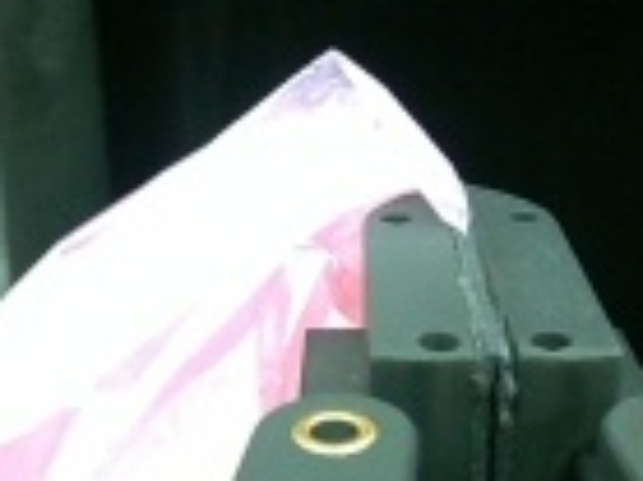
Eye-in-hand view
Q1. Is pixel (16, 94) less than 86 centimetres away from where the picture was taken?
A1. no

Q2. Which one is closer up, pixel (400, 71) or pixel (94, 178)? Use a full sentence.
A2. Of pixel (400, 71) and pixel (94, 178), nearest the camera position is pixel (400, 71).

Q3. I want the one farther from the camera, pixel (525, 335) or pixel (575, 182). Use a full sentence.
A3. Between pixel (575, 182) and pixel (525, 335), the one that lies farther from the camera is pixel (575, 182).

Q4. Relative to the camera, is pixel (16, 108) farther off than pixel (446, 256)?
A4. yes

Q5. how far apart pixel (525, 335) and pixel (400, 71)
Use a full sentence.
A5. A straight line from pixel (525, 335) to pixel (400, 71) would be 114 centimetres long.

